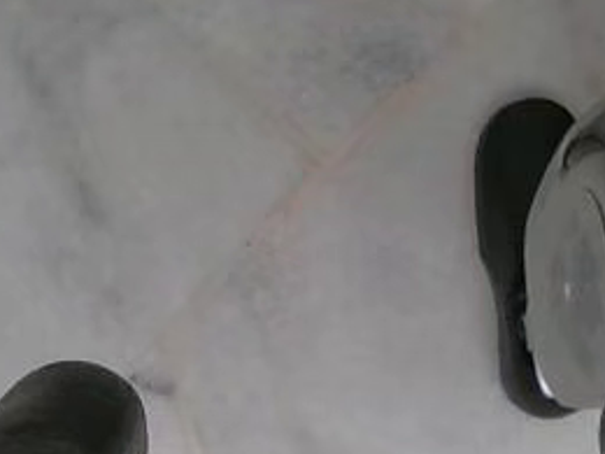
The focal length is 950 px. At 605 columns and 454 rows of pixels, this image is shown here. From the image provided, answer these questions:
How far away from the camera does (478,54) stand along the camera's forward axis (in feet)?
1.888

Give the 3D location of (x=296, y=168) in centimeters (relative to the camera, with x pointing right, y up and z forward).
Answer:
(-0.3, 3.4, 58.5)

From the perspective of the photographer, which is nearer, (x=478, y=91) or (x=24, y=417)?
(x=24, y=417)

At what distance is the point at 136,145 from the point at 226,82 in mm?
67

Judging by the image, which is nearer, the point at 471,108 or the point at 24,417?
the point at 24,417

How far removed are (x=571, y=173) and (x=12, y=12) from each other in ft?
1.355

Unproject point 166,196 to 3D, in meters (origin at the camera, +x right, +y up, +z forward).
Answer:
(-0.084, 0.017, 0.591)

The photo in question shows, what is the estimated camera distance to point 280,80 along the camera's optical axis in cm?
58.5

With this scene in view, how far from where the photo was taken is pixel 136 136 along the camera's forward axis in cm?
59.2

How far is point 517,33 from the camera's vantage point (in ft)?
1.883

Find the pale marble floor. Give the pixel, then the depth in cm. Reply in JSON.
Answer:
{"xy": [26, 80], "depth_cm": 59.6}

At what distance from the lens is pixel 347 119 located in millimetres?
582

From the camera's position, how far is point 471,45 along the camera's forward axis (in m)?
0.576

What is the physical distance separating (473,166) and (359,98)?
0.261ft

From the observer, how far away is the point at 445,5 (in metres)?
0.577

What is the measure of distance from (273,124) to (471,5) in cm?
13.5

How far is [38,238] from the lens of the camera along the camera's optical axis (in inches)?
23.51
